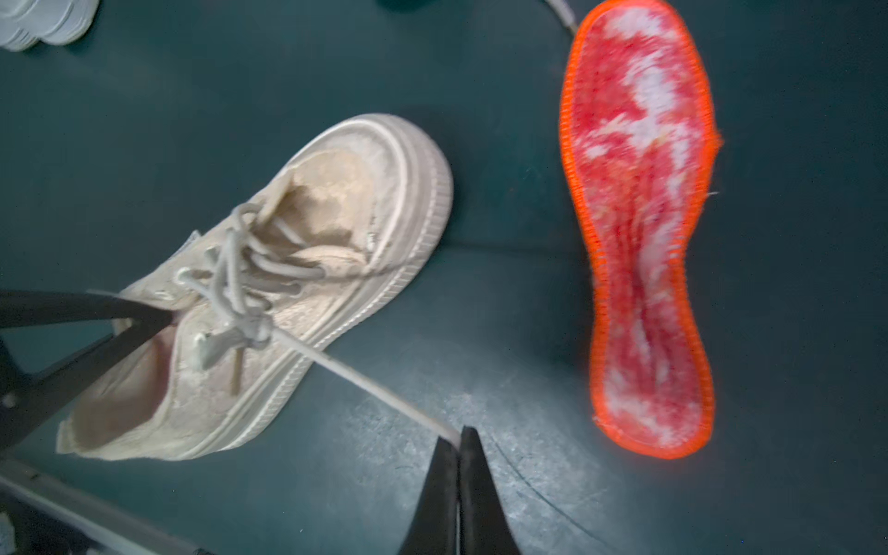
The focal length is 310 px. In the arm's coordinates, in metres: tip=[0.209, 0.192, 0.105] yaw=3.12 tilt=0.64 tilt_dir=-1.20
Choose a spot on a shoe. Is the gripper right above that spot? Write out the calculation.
Shoe: pixel (312, 253)
Where the gripper would land: (463, 453)
Error right in the image ≈ -0.102 m
Error up in the image ≈ 0.072 m
Image right, in the arm's axes = (cos(yaw), sin(yaw)) = (cos(3.12), sin(3.12)) = (-1.000, 0.022)
Image up, in the arm's axes = (-sin(yaw), cos(yaw)) = (-0.022, -1.000)
Move = error right × image right + error up × image up = -0.102 × (-1.000, 0.022) + 0.072 × (-0.022, -1.000) = (0.100, -0.074) m
Target = tip + move = (0.209, 0.192) + (0.100, -0.074) = (0.309, 0.118) m
Distance to move = √(0.100² + (-0.074)²) = 0.124 m
Lined up (within 0.02 m)? 0.124 ≥ 0.02, so no
